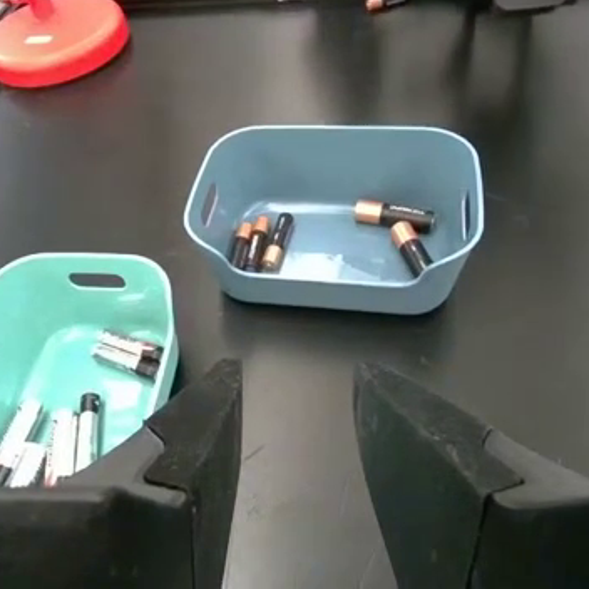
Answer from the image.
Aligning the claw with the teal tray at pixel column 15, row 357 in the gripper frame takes 142 mm left and 82 mm down.
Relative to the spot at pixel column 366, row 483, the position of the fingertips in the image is higher.
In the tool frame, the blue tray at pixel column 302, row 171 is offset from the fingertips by 24 mm right, 9 mm up and 265 mm forward.
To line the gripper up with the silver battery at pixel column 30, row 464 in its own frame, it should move 120 mm left and 118 mm down.
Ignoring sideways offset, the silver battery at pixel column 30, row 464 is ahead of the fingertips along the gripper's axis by 129 mm.
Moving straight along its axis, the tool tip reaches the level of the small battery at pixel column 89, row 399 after 159 mm.
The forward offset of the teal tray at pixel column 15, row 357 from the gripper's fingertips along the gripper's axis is 177 mm.
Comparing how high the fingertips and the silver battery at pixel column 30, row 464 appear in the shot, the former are higher.
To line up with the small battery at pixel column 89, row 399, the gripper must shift left.
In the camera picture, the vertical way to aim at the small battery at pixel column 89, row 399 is down.
